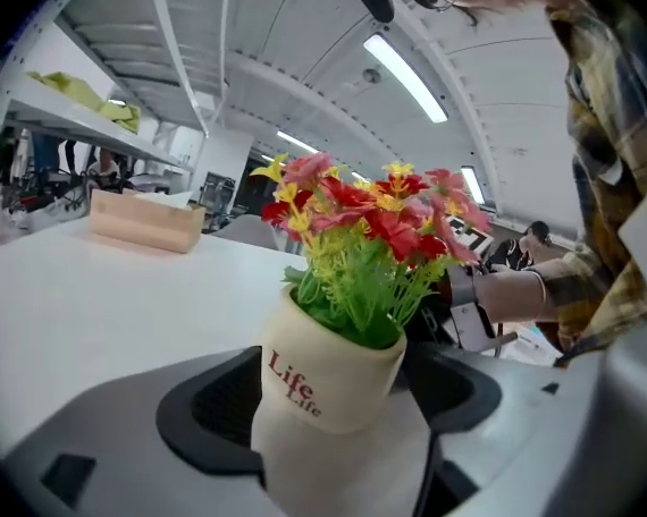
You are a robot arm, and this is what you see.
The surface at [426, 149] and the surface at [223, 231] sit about 343 centimeters from each other.
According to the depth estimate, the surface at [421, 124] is 198 centimeters from the camera.
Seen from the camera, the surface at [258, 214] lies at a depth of 179 centimeters.
